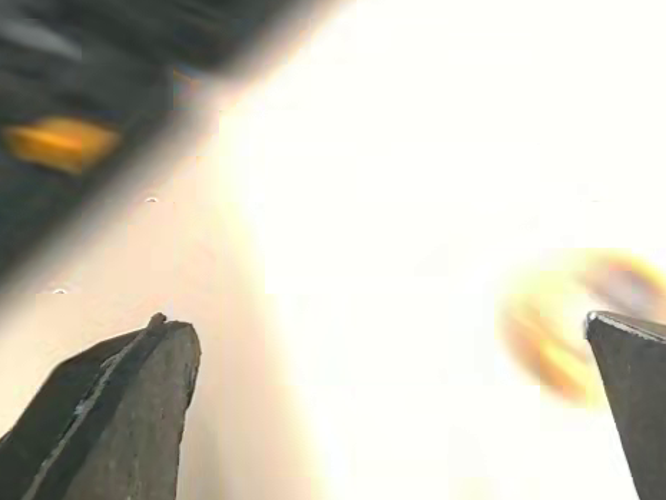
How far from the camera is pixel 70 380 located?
0.070 metres

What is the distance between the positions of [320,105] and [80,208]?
0.093m

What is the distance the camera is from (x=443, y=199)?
18.5 cm

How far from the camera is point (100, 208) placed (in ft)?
0.653

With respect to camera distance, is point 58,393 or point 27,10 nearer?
point 58,393

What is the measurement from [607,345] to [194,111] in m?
0.174

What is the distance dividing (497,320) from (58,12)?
220mm

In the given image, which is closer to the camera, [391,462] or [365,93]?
[391,462]

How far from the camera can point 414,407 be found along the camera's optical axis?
0.153 m

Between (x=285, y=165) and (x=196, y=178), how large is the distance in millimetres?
32

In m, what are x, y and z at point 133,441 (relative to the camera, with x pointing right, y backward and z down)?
(-0.025, -0.069, 0.024)

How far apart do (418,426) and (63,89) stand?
183 mm

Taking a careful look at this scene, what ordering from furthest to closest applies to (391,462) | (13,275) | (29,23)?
(29,23) > (13,275) > (391,462)

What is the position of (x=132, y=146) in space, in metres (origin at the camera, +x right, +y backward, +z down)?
(-0.072, -0.203, -0.037)

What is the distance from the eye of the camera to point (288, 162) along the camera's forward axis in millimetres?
201

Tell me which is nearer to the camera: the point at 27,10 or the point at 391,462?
the point at 391,462

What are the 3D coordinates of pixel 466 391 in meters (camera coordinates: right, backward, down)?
(0.037, -0.153, 0.040)

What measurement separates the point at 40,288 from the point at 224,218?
0.210 ft

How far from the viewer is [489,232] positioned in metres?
0.175

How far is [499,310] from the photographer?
0.162 meters

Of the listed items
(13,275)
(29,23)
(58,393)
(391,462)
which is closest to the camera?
(58,393)

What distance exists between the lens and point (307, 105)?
8.42 inches

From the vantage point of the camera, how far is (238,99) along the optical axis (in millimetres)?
219
